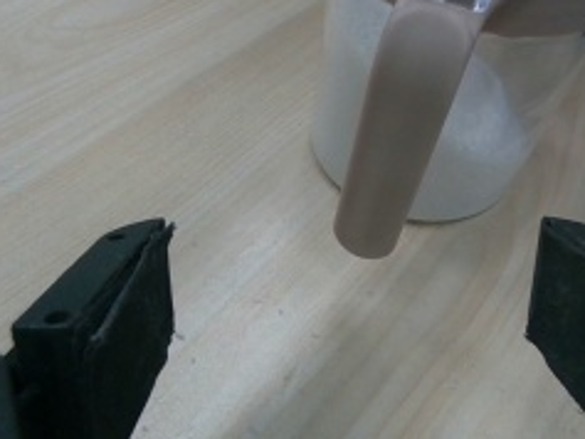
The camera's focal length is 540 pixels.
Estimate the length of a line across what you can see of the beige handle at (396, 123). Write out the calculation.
Physical size ≈ 1.7 cm
Opposite edges: (365, 111), (436, 140)
Size in pixels = √((436 − 365)² + (140 − 111)²) = 77 px
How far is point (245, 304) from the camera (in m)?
0.16
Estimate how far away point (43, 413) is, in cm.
6.7
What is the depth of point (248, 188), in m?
0.19
